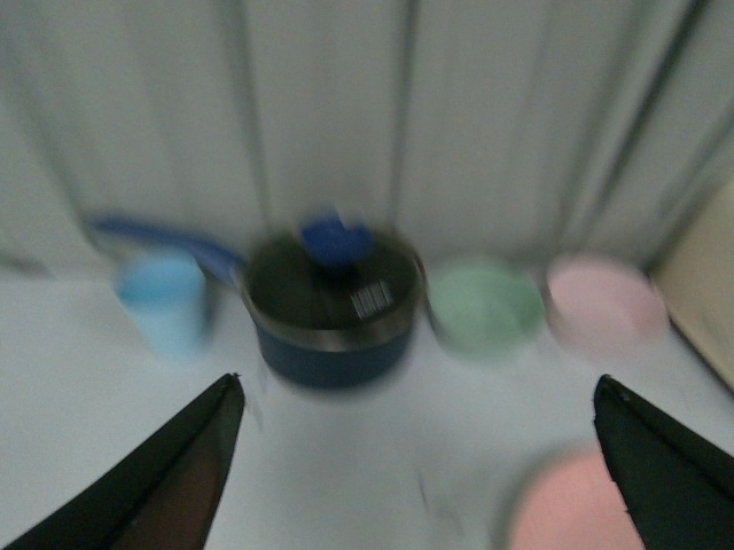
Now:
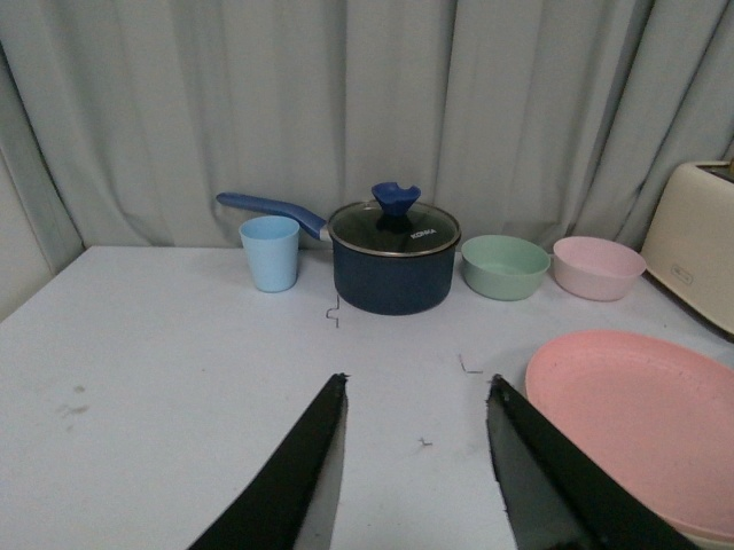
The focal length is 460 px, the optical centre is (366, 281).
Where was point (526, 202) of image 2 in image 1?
[517, 221]
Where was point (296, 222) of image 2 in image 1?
[197, 265]
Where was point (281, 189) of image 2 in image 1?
[177, 210]
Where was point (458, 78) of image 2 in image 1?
[427, 60]
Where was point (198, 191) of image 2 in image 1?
[56, 215]
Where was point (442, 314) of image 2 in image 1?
[399, 394]
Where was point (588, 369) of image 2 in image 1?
[596, 508]
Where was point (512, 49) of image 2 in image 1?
[512, 16]
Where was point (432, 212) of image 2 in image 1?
[389, 249]
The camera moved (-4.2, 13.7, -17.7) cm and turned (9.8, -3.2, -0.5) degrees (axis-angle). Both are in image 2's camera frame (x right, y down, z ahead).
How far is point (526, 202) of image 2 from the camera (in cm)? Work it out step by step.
In image 1: (517, 221)
Lens distortion: small
With the camera's turn undone = (517, 221) rotated by (-9.8, 3.2, 0.5) degrees = (545, 301)
Parallax in y = 301 - 202 = 99 px
Pixels from centre = 301 - 281 = 20 px
Depth = (focal length * move down - pixels from centre * move ahead) / parallax = (460 * 13.7 - 20 * (-17.7)) / 99 = (6302 - (-354)) / 99 = 6656 / 99 = 67.2 cm
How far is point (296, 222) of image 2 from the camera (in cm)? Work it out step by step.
In image 1: (197, 265)
Lens distortion: small
With the camera's turn undone = (197, 265) rotated by (-9.8, 3.2, 0.5) degrees = (224, 342)
Parallax in y = 342 - 222 = 120 px
Pixels from centre = 342 - 281 = 61 px
Depth = (focal length * move down - pixels from centre * move ahead) / parallax = (460 * 13.7 - 61 * (-17.7)) / 120 = (6302 - (-1079.7)) / 120 = 7381.7 / 120 = 61.5 cm
